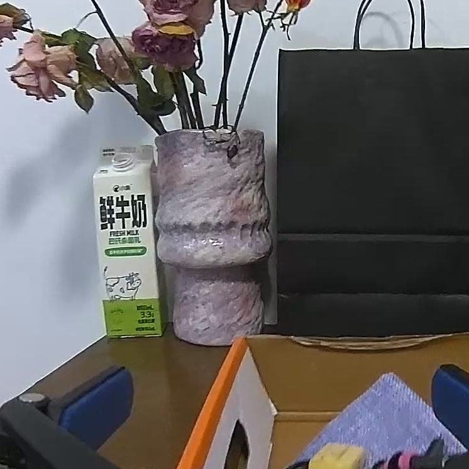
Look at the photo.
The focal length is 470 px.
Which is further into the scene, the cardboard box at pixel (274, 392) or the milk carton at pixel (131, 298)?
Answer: The milk carton.
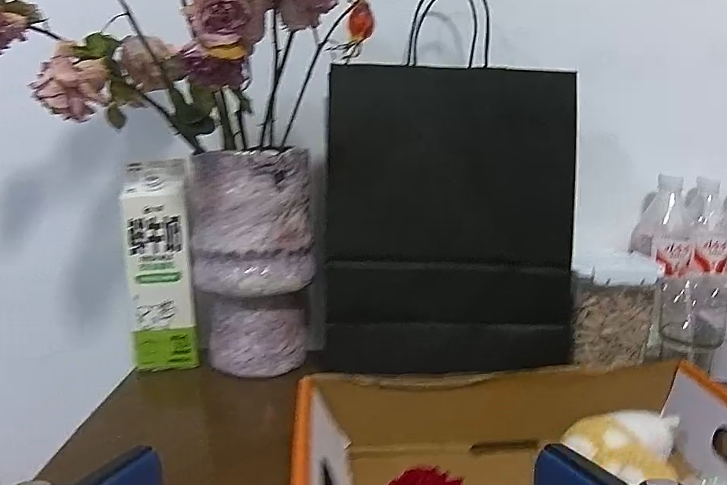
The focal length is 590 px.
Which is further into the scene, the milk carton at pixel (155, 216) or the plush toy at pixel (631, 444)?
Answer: The milk carton.
